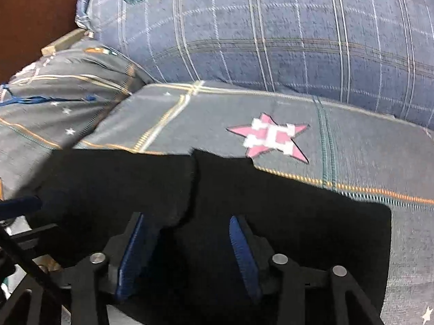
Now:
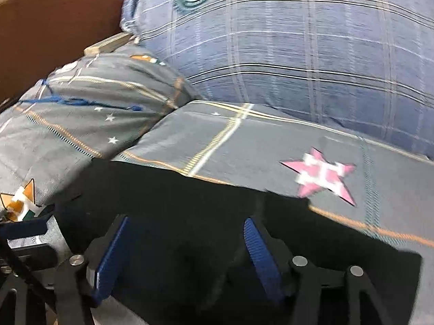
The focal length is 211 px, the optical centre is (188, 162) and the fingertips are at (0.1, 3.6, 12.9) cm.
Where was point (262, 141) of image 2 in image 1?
[210, 113]
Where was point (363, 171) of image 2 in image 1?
[318, 131]
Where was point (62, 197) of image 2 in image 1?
[29, 190]
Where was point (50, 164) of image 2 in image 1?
[14, 161]
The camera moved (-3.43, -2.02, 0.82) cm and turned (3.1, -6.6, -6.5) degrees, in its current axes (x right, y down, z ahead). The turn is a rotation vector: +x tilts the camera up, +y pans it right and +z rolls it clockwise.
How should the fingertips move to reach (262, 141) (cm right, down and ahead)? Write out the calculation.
Same point in image 1: (210, 113)
Lens distortion: too large to triangulate
Depth by eye ≈ 30.2 cm
Right of the camera ≈ 11.1 cm
Down from the camera ≈ -3.1 cm
From the fingertips = (right, down, depth) - fingertips = (11.1, -3.1, 30.2) - (0.1, 3.6, 12.9) = (11.0, -6.7, 17.3) cm
Between the fingers? no
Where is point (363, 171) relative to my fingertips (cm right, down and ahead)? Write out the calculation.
Same point in image 1: (318, 131)
Lens distortion: too large to triangulate
Depth by eye ≈ 20.4 cm
Right of the camera ≈ 22.9 cm
Down from the camera ≈ 1.2 cm
From the fingertips = (right, down, depth) - fingertips = (22.9, 1.2, 20.4) - (0.1, 3.6, 12.9) = (22.8, -2.4, 7.5) cm
Between the fingers? no
